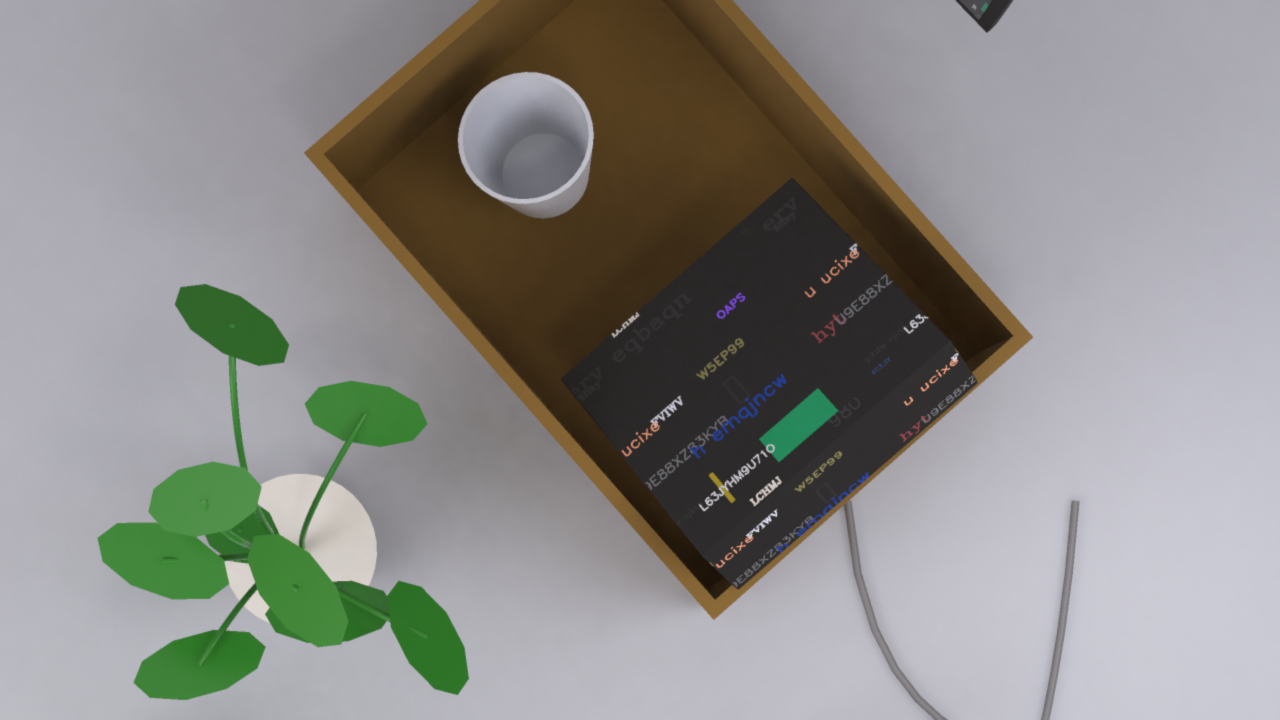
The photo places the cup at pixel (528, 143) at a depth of 1.60 m.
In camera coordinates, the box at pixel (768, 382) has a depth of 1.44 m.
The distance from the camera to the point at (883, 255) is 1.63 m.
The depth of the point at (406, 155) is 1.64 m.
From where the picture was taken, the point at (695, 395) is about 1.46 m away.
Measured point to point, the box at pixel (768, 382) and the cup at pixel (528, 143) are 0.27 m apart.
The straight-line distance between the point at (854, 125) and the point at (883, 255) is 0.09 m.
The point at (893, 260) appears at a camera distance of 1.63 m.
